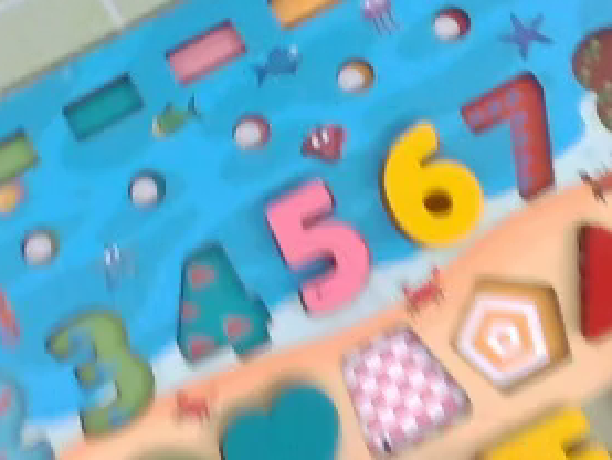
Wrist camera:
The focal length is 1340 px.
Depth to the spot at (149, 251), please. Answer: 42.2cm
What's the z-distance of the spot at (186, 242) from the camera? Answer: 42.1cm
How far is the spot at (268, 27) from me, looking through this camera? Answer: 43.6cm
Give me the range from the camera to the spot at (171, 330). Answer: 41.8cm
The spot at (85, 96) is how far from the camera? Answer: 43.6cm
Tell me the distance from the viewpoint to the spot at (246, 445). Answer: 40.8cm
Camera-to-spot at (246, 268) range? Answer: 41.8cm
